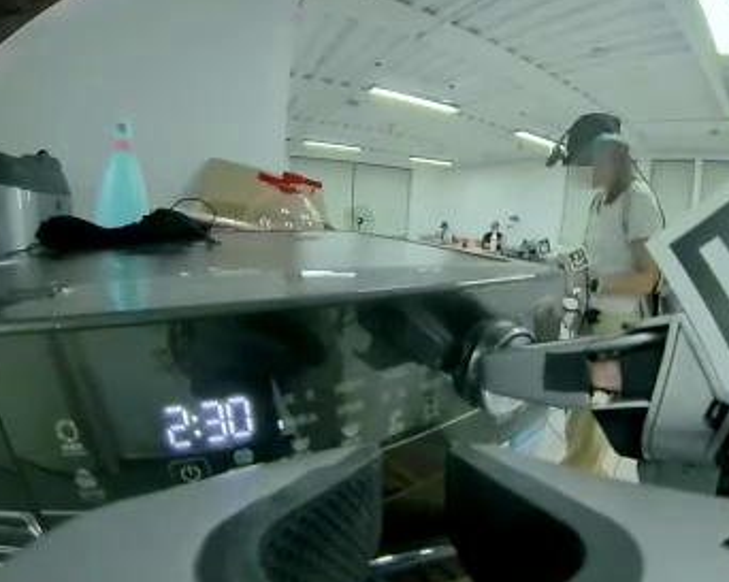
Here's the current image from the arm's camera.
Depth check: which is nearer the camera, the display at (209,423) or the dial at (474,354)?

The display.

Where along the depth axis is pixel (506,43), counting from the camera in meters?

2.4 m.

What's farther from the viewpoint: pixel (572,103) or pixel (448,163)?

Pixel (448,163).

Give me the depth of pixel (565,5). Give it in meters.

1.6 m.

distance camera pixel (416,71)
Give it in meters.

3.3 m.

Which lies at the greater depth: pixel (540,47) or pixel (438,88)?

Pixel (438,88).

